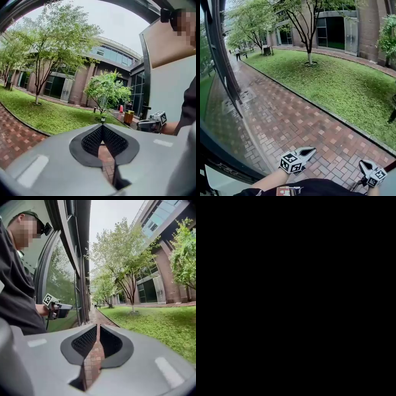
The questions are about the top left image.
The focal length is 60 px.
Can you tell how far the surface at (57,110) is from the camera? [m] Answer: Depth: 2.96 m.
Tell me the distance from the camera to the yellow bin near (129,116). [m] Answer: That's 2.81 m.
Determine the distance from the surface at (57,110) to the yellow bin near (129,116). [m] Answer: roughly 4.05 m
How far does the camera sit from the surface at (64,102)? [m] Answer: Approximately 5.66 m.
